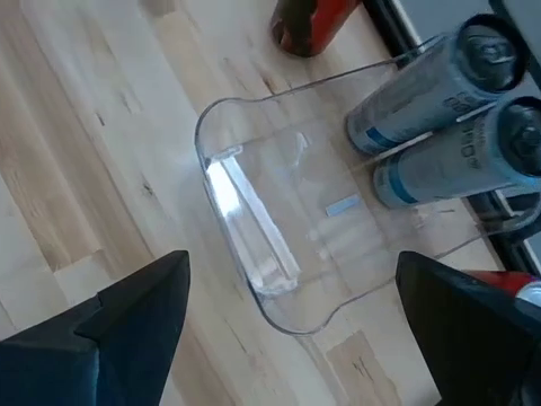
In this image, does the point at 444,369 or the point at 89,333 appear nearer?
the point at 89,333

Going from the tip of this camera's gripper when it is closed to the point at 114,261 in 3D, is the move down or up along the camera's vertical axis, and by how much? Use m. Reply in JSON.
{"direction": "down", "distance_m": 0.032}

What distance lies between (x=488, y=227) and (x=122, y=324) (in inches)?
17.02

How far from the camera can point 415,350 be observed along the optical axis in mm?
374

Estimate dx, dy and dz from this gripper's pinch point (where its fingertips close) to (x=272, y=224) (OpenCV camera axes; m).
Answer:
(-0.006, 0.002, 0.245)

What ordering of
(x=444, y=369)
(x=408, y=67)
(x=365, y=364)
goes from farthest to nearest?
1. (x=365, y=364)
2. (x=408, y=67)
3. (x=444, y=369)

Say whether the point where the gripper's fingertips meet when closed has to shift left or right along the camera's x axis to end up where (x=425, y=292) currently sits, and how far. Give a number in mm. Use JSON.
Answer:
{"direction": "right", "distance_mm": 32}

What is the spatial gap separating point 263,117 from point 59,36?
20.2 cm

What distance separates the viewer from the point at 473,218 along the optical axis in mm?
408

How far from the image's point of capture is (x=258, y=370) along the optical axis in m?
0.33

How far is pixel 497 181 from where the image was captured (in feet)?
0.81

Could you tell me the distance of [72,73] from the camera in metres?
0.33

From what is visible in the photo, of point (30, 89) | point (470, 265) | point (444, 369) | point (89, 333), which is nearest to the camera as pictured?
point (89, 333)

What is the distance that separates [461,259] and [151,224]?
1.061ft

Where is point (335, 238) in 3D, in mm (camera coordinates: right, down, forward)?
(64, 36, 368)

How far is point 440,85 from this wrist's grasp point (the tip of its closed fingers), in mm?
205

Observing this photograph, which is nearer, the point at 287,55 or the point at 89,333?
the point at 89,333

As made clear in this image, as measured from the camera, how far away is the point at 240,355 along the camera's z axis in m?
0.33

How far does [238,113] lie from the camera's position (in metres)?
0.36

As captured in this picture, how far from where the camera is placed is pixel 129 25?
346mm

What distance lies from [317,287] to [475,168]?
0.576 ft

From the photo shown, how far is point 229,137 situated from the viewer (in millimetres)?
356

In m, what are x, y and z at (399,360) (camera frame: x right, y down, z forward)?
(0.129, 0.157, 0.369)

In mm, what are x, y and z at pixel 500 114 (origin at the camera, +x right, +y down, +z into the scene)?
(146, -56, 236)

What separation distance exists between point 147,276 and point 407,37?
1.361 ft

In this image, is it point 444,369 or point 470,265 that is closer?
point 444,369

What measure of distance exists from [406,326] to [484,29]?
273mm
